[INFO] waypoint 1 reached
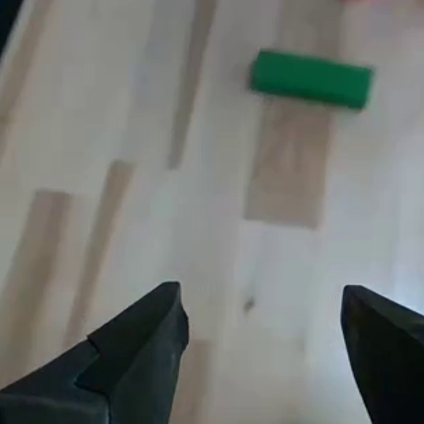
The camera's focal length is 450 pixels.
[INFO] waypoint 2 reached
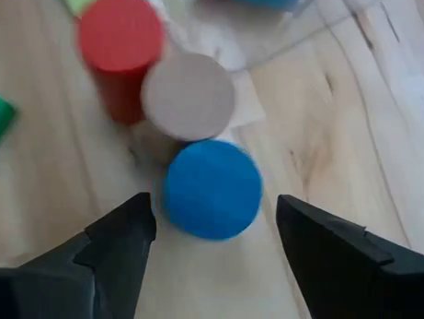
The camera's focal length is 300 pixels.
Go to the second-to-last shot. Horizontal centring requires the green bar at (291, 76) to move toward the left.
